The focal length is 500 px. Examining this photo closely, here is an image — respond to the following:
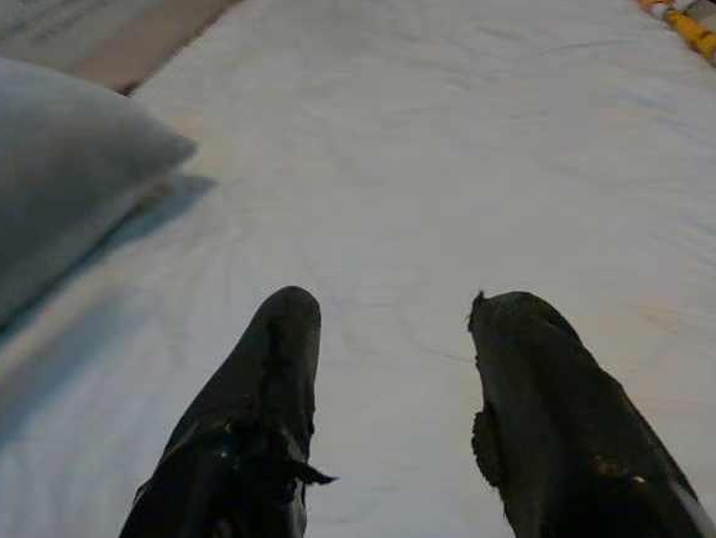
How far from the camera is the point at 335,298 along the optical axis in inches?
13.14

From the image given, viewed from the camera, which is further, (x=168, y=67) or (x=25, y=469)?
(x=168, y=67)

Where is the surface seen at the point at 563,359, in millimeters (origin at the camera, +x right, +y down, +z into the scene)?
(29, 13, 71)

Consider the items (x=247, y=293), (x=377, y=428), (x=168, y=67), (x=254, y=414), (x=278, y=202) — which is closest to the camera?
(x=254, y=414)

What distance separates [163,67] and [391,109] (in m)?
0.439

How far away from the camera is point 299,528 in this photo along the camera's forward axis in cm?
7.4

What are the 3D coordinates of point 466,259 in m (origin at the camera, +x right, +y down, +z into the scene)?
(0.074, -0.007, 0.341)

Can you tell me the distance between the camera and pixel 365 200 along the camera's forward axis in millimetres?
411

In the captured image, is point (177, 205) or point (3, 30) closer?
point (177, 205)

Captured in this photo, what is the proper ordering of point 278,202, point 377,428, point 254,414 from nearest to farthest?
point 254,414 → point 377,428 → point 278,202

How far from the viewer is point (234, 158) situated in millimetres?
502

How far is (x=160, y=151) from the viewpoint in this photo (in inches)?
16.19

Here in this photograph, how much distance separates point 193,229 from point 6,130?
0.143 m

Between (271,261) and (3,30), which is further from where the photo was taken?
(3,30)

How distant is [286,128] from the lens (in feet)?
1.754

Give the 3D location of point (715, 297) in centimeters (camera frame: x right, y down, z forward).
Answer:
(20.3, 1.6, 28.0)

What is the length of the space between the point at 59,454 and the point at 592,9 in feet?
2.405

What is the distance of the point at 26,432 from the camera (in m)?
0.296

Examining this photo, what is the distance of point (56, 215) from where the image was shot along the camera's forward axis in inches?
14.10

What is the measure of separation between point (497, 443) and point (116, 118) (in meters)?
0.397

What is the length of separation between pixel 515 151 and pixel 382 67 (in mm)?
262

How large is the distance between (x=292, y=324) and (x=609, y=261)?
286mm

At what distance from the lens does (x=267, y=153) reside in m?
0.500
